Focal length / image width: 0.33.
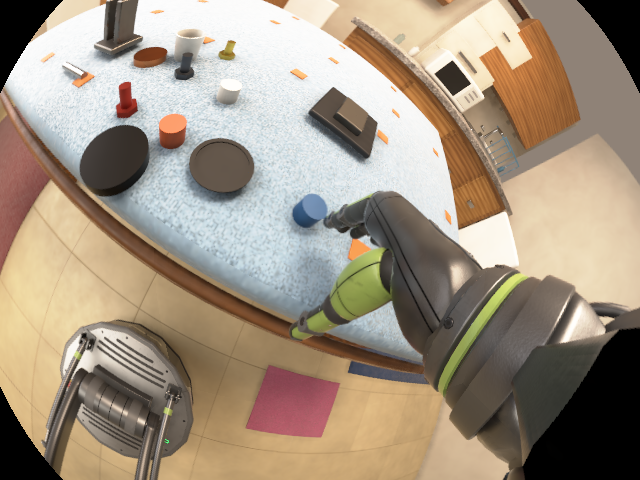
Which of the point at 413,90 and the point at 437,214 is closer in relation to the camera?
the point at 437,214

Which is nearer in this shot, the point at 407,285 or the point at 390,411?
the point at 407,285

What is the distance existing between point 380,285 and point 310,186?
22.1cm

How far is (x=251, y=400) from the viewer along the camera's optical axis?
739 mm

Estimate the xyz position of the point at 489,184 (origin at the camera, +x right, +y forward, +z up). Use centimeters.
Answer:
(169.6, 159.6, 55.5)

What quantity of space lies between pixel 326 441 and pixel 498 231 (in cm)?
159.6

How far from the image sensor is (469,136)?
128.2 cm

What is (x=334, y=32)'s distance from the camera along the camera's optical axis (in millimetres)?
1717

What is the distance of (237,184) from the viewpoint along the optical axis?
0.215 metres

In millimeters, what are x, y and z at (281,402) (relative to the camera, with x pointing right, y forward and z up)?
(-184, 795, -777)

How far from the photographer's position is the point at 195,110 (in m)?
0.222

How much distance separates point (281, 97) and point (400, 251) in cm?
36.9

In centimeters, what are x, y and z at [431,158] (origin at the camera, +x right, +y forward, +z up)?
(40.3, 65.5, 29.5)

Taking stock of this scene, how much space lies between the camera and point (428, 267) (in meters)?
0.073

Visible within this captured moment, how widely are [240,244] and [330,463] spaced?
145.1 centimetres

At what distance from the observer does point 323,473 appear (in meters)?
0.709

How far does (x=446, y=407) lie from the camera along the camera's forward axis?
135.5 cm

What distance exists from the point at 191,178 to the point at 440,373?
0.261 meters

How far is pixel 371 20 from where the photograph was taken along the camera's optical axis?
4.805 feet

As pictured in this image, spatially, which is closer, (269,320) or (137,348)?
(269,320)

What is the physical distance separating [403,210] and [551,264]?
2.437 metres

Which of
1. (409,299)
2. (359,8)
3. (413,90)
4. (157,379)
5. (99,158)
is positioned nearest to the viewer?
(409,299)

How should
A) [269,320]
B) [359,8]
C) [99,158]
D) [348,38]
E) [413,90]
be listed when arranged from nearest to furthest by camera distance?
[99,158], [269,320], [348,38], [413,90], [359,8]
